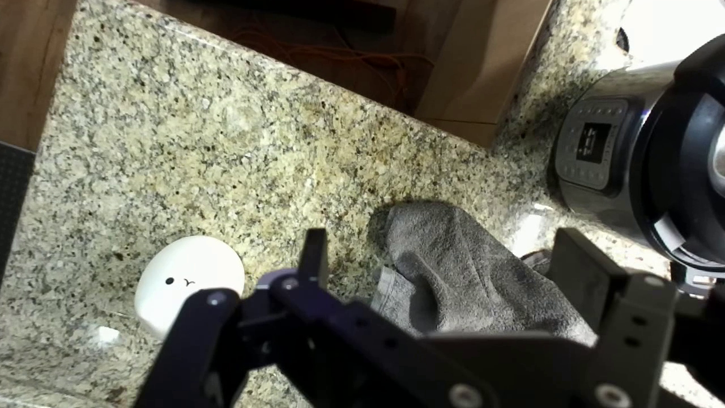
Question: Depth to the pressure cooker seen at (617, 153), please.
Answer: Looks like 0.436 m.

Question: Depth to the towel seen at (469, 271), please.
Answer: Looks like 0.593 m.

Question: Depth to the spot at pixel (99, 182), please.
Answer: Looks like 0.542 m.

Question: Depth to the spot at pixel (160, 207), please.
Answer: Looks like 0.558 m.

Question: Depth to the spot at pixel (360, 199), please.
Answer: Looks like 0.587 m.

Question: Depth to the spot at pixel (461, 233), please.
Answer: Looks like 0.579 m.

